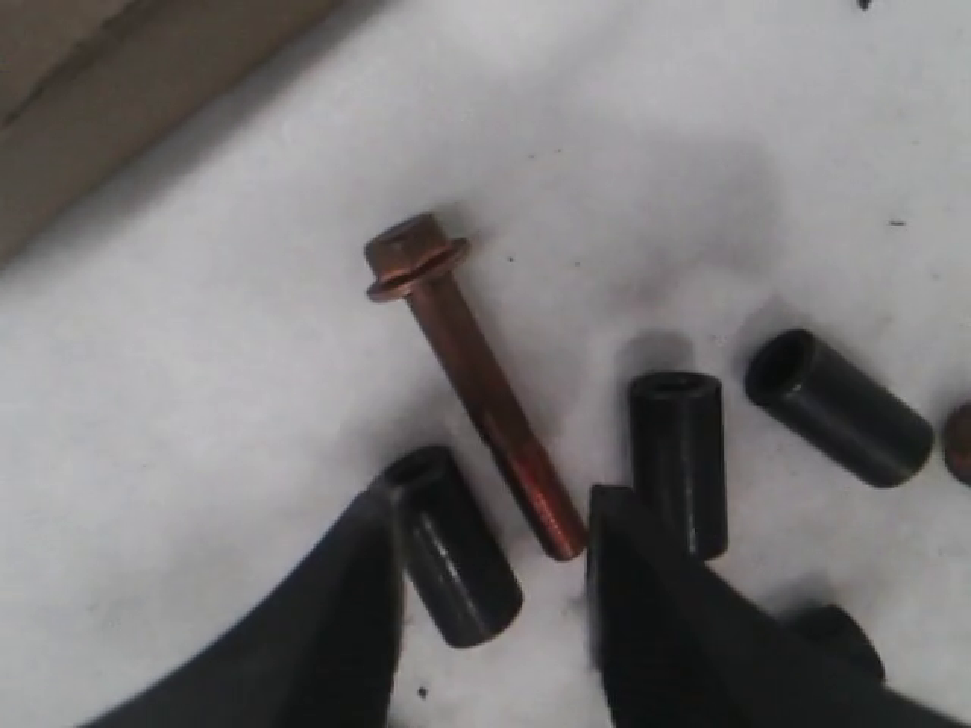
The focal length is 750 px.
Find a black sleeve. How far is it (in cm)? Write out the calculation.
Pixel: (451, 560)
Endpoints: (402, 459), (493, 636)
Span in pixels = √((493 − 402)² + (636 − 459)²) = 199 px
True span ≈ 3.7 cm
Distance from the camera = focal length × true span ÷ span in pixels = 750 × 3.7 ÷ 199 = 13.9 cm
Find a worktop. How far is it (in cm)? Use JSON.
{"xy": [199, 457], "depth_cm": 13.7}
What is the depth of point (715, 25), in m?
0.140
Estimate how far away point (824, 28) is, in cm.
14.4
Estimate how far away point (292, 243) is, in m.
0.133
